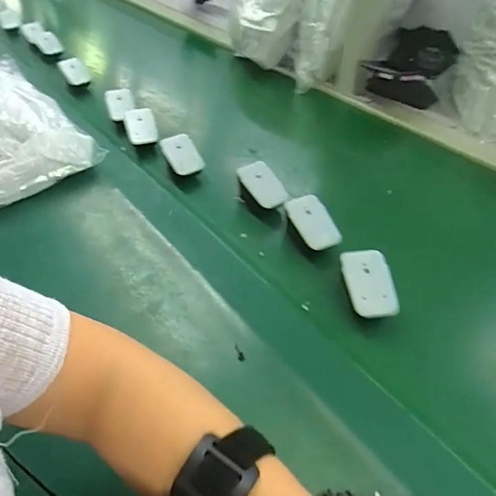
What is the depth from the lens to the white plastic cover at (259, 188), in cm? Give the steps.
Edges: (246, 165), (279, 206)
True size across the line of sight ~ 7.3 cm
Apparent size = sqrt((279 - 246)**2 + (206 - 165)**2) = 53 px
Focal length ~ 420 px
Distance from the camera = focal length * true size / apparent size = 420 * 7.3 / 53 = 57.8 cm
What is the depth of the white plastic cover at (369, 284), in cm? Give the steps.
Edges: (360, 250), (379, 318)
True size across the line of sight ~ 7.1 cm
Apparent size = sqrt((379 - 360)**2 + (318 - 250)**2) = 71 px
Distance from the camera = focal length * true size / apparent size = 420 * 7.1 / 71 = 42.0 cm
